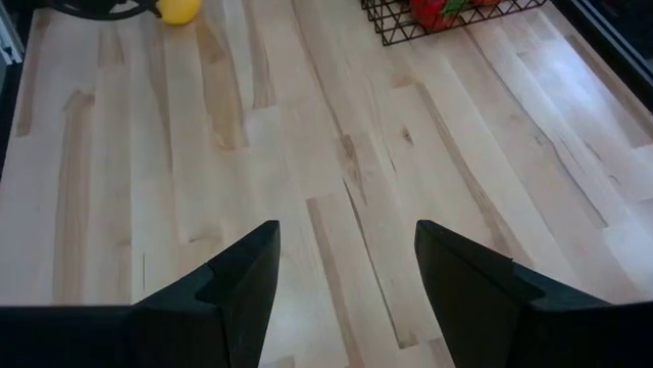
From where the picture was taken, point (613, 185) is about 33.6 centimetres away.
The distance from the camera to point (638, 232) is 31.4 centimetres.
The distance from the camera to point (442, 82) is 40.4 centimetres.
